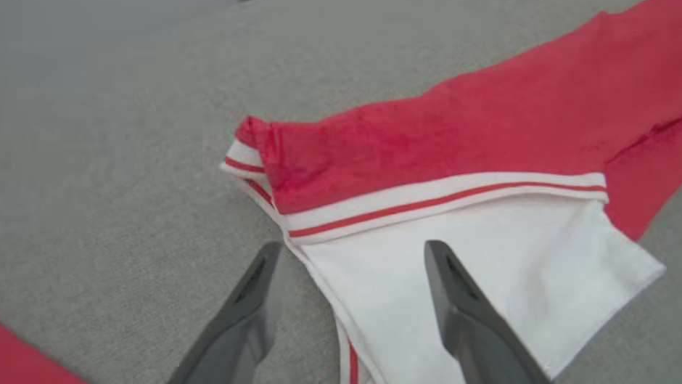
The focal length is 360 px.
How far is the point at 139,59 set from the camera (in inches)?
11.65

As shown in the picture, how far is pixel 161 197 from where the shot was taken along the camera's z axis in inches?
8.33

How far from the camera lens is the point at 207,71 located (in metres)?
0.276

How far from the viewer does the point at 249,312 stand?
3.02 inches

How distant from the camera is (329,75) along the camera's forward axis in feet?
0.854

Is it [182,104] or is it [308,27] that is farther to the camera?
[308,27]

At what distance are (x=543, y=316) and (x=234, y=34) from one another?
297mm

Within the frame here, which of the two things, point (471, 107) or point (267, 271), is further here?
point (471, 107)

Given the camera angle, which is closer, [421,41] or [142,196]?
[142,196]

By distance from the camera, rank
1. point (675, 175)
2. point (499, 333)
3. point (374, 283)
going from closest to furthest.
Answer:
point (499, 333), point (374, 283), point (675, 175)

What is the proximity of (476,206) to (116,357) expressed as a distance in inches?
7.53

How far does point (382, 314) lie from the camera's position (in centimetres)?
15.6

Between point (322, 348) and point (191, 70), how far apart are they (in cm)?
22.4

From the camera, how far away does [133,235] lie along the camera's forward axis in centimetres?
19.9

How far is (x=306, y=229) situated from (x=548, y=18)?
271mm

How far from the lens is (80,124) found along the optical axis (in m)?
0.256

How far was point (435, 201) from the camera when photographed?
183 mm

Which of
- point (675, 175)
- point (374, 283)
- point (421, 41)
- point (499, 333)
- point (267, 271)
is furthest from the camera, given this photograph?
point (421, 41)

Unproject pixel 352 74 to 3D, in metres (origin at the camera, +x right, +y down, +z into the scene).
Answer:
(0.009, -0.082, 0.259)

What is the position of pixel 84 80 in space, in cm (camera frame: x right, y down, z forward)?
(-19.6, -8.5, 28.8)

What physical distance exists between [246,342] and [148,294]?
0.133 m

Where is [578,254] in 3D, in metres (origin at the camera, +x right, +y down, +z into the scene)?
(0.116, 0.030, 0.162)

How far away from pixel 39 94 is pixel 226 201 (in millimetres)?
197
